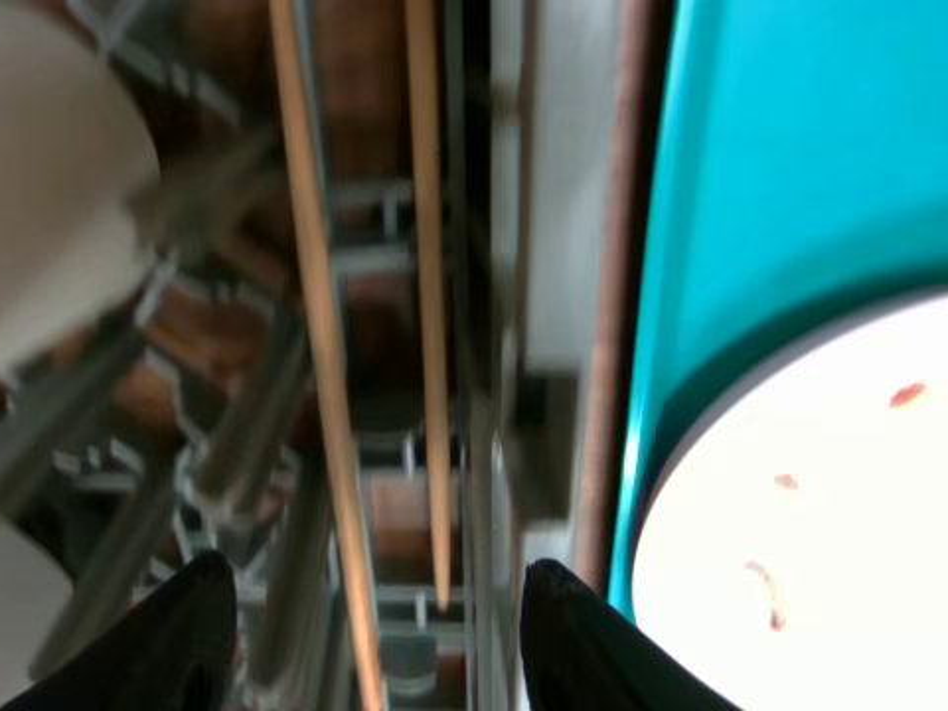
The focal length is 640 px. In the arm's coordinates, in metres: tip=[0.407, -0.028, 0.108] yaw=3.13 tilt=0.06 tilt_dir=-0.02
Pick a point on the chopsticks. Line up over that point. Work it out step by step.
Chopsticks: at (316, 297)
Where the gripper would land: (401, 323)
Offset right in the picture: about -0.019 m
Offset up in the picture: about 0.017 m
Picture right, in the arm's axes = (cos(yaw), sin(yaw)) = (cos(3.13), sin(3.13)) = (-1.000, 0.012)
Picture up, in the arm's axes = (-sin(yaw), cos(yaw)) = (-0.012, -1.000)
Move = offset right * picture right + offset up * picture up = -0.019 * (-1.000, 0.012) + 0.017 * (-0.012, -1.000) = (0.019, -0.017) m
New position = tip + move = (0.407, -0.028) + (0.019, -0.017) = (0.426, -0.045) m
Distance to move = sqrt(0.019^2 + (-0.017)^2) = 0.025 m
Lined up to begin with (within 0.02 m)? 0.025 >= 0.02, so no
